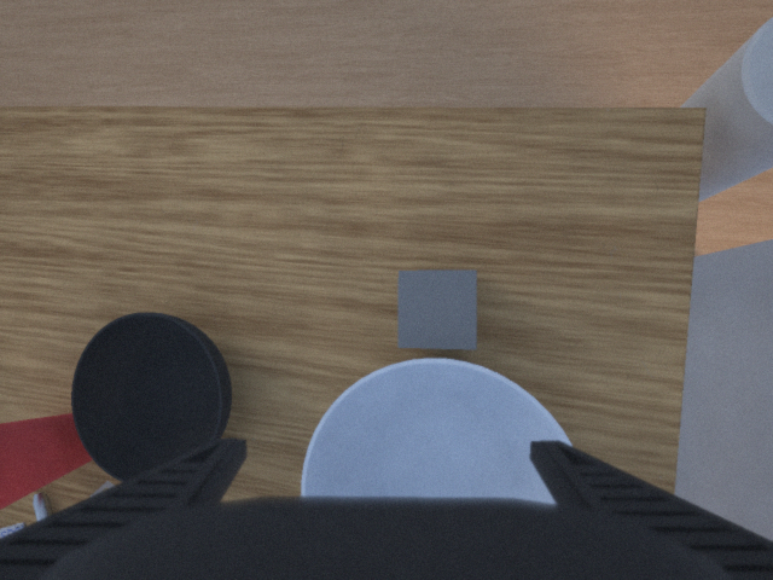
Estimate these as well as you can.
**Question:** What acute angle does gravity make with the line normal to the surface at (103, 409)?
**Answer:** About 62 deg.

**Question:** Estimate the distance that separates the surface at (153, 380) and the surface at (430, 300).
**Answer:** About 26.3 centimetres.

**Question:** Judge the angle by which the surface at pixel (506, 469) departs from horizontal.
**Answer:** About 0 deg.

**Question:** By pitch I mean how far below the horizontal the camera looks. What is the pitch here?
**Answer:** About 78 deg.

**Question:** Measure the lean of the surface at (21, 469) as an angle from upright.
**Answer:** About 6 deg.

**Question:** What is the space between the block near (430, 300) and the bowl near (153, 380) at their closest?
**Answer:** About 13.7 centimetres.

